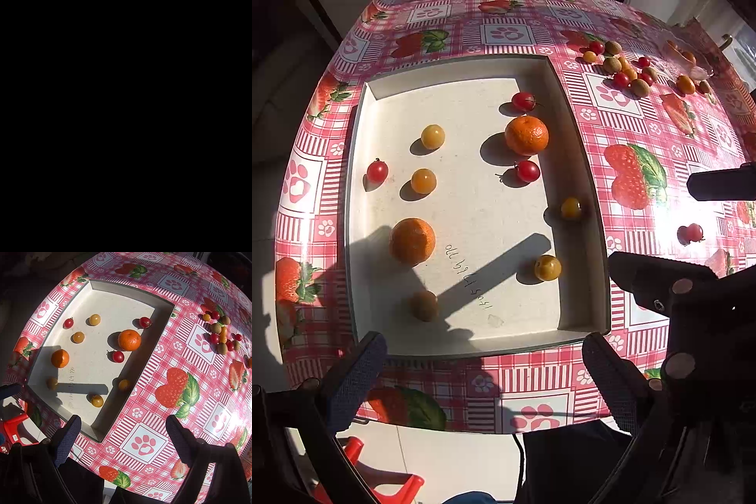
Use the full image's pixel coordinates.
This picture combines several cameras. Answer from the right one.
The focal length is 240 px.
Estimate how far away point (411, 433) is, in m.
0.775
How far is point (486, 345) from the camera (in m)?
0.186
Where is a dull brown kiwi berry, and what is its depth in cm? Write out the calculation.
Location: (425, 305)
Edge pixels: (410, 307), (438, 305)
Apparent span = sqrt((438 - 410)**2 + (307 - 305)**2) = 28 px
True span ~ 2.2 cm
Depth = focal length * true span / apparent span = 240 * 2.2 / 28 = 18.9 cm
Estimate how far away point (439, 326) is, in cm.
20.3
